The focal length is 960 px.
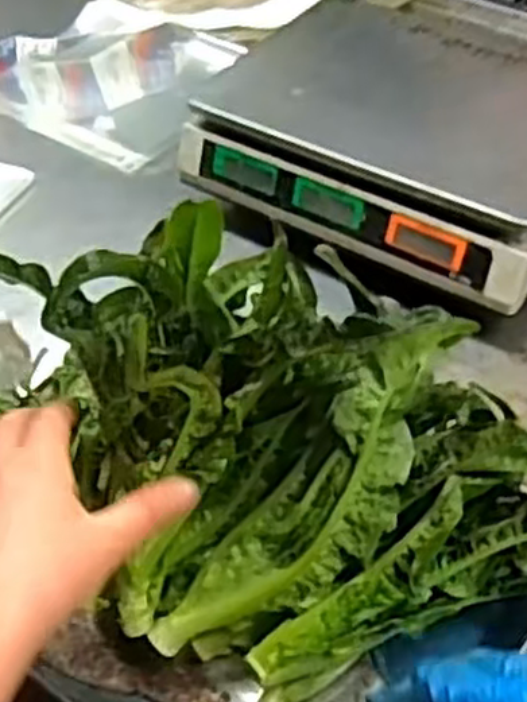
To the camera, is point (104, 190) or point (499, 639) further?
point (104, 190)

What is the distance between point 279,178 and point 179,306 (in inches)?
14.84

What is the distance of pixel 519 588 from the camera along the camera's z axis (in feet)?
1.495

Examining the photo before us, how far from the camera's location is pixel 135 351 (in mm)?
398

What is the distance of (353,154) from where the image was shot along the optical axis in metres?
0.768

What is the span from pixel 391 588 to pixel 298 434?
91mm

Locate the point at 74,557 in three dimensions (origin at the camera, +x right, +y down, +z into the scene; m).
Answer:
(-0.077, 0.084, 0.384)

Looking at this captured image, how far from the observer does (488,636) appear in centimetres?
47.3

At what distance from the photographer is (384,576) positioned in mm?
433

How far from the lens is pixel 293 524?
448 mm

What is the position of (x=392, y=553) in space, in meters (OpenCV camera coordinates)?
(0.060, 0.093, 0.436)

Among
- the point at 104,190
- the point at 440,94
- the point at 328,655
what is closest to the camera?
the point at 328,655

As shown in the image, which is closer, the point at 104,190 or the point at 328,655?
the point at 328,655

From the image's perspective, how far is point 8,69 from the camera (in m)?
1.045

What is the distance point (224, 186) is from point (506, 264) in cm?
26.0

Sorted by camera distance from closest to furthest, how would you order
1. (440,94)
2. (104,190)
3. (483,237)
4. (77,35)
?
(483,237)
(440,94)
(104,190)
(77,35)

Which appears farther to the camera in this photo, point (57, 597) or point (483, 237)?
point (483, 237)

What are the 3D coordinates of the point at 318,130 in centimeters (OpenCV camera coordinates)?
(4.5, -17.9, 79.4)

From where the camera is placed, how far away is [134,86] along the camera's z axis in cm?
111.5

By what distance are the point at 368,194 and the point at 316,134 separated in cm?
7.3

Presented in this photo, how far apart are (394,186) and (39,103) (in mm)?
504

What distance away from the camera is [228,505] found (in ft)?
1.558

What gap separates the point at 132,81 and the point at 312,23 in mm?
284
